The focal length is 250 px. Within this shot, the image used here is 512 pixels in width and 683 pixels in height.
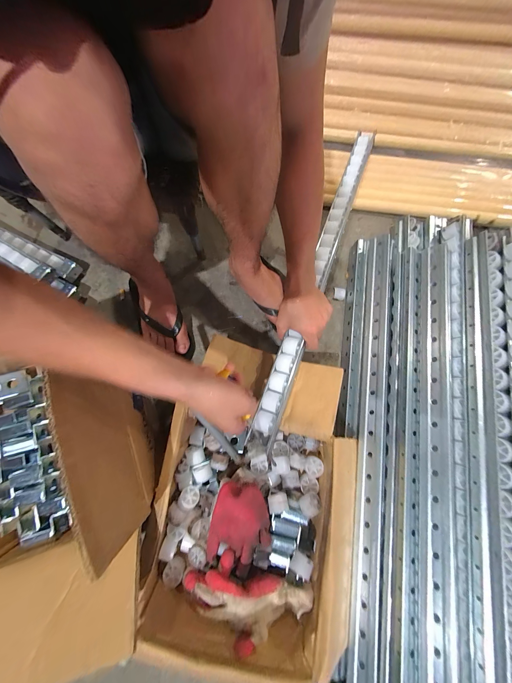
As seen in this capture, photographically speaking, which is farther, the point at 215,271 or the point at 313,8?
the point at 215,271

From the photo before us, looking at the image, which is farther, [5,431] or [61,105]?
[5,431]

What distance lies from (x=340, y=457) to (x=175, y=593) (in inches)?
14.56

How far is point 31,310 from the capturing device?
0.216 meters

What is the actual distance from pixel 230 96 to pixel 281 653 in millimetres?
681

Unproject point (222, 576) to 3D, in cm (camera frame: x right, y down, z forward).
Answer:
(-5.2, 36.3, 38.2)

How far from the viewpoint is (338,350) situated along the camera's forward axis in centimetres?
56.1

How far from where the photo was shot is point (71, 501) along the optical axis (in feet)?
0.831

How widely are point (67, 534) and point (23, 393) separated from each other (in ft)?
0.819

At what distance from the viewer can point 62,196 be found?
200mm

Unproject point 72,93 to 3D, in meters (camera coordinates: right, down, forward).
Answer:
(-0.121, -0.164, 0.163)

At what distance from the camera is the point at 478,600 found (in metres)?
0.342

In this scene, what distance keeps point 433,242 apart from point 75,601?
0.865m

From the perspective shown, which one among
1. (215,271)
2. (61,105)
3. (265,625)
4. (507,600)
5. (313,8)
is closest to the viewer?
(61,105)

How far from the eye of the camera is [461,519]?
1.242 feet

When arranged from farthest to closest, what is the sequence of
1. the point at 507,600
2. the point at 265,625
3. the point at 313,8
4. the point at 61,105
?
the point at 265,625
the point at 507,600
the point at 313,8
the point at 61,105

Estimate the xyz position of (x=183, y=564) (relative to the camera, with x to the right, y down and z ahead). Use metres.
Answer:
(-0.133, 0.409, 0.455)

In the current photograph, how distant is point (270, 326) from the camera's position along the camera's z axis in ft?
1.895

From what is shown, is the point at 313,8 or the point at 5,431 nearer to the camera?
the point at 313,8

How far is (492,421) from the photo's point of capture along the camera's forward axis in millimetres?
377

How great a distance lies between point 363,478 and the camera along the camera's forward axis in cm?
43.0

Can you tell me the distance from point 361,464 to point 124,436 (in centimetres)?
39.7

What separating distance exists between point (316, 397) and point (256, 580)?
315 millimetres
